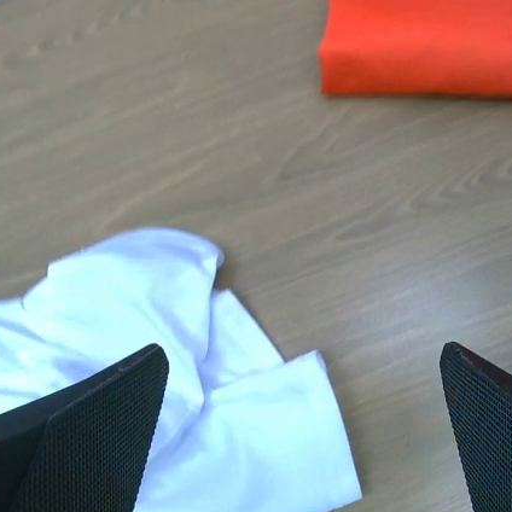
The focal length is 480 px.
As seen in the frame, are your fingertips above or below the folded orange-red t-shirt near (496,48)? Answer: The fingertips appear below the folded orange-red t-shirt near (496,48) in the frame.
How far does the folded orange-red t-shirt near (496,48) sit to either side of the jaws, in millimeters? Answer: The sideways correction needed to align the end effector with the folded orange-red t-shirt near (496,48) is 127 mm to the right.
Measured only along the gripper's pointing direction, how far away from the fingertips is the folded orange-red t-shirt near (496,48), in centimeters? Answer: Along where the gripper points, the separation between its tips and the folded orange-red t-shirt near (496,48) is 24.5 cm.
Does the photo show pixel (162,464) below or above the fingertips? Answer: Pixel (162,464) appears below the fingertips in the photo.
